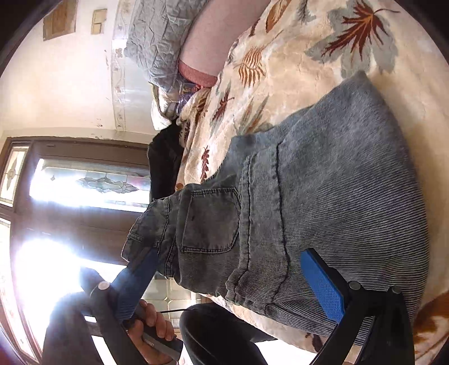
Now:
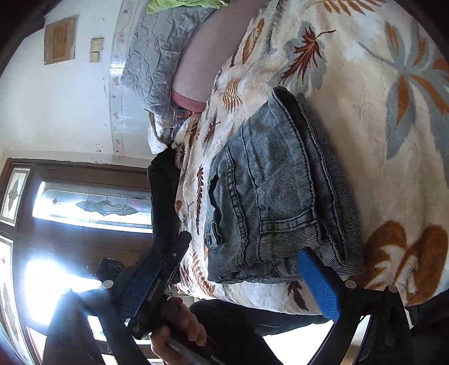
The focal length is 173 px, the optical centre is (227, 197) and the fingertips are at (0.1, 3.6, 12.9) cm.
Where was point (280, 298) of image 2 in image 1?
[293, 335]
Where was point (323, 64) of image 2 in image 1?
[392, 43]
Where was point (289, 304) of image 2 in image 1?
[304, 344]
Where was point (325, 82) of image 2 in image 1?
[398, 66]
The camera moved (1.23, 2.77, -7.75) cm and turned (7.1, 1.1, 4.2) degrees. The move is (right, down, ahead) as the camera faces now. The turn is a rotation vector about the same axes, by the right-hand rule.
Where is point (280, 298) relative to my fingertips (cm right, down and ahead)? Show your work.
Same point in image 1: (293, 335)
Lens distortion: too large to triangulate
Depth ≈ 19.0 cm
Right of the camera ≈ 6.9 cm
Down from the camera ≈ 13.1 cm
From the fingertips = (right, down, depth) − fingertips = (6.9, 13.1, 19.0) − (0.1, 3.6, 12.9) = (6.8, 9.5, 6.1) cm
Between the fingers? no
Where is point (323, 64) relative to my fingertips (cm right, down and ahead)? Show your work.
Same point in image 1: (392, 43)
Lens distortion: too large to triangulate
Depth ≈ 13.8 cm
Right of the camera ≈ 11.7 cm
Down from the camera ≈ -16.2 cm
From the fingertips = (right, down, depth) − fingertips = (11.7, -16.2, 13.8) − (0.1, 3.6, 12.9) = (11.6, -19.8, 0.9) cm
Between the fingers? no
